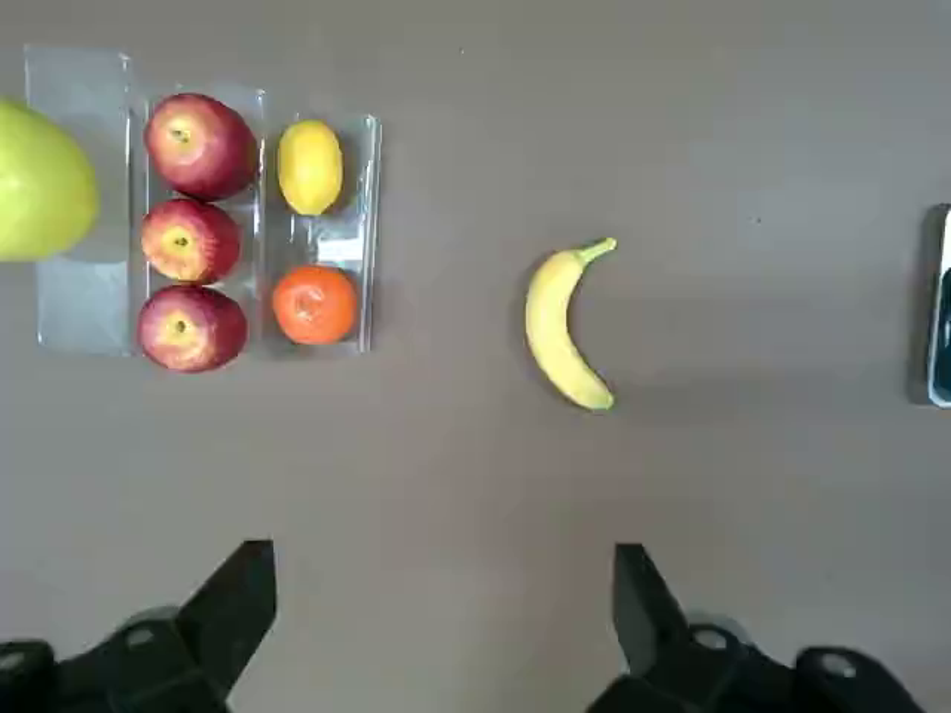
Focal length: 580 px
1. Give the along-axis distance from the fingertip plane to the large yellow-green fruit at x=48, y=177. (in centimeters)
24.1cm
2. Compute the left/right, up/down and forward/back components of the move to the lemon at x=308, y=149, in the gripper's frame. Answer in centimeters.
14.7cm to the left, 19.4cm up and 37.1cm forward
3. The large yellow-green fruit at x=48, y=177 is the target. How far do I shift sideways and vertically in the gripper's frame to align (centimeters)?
28.3cm to the left and 14.6cm up
